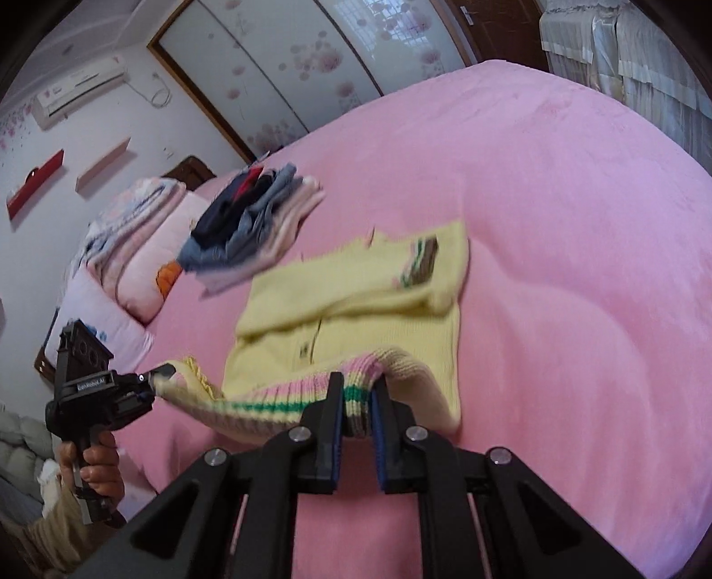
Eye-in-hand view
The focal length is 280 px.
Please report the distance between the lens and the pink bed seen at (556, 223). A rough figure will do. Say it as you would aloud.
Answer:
twenty-two centimetres
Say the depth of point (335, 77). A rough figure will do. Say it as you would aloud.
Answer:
one hundred sixty-one centimetres
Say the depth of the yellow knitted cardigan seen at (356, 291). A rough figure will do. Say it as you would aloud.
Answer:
twenty-nine centimetres
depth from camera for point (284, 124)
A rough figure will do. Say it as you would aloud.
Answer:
one hundred ninety-seven centimetres
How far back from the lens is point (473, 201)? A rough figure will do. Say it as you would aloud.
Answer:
thirty-one centimetres
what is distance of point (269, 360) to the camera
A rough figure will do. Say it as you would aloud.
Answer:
thirty centimetres
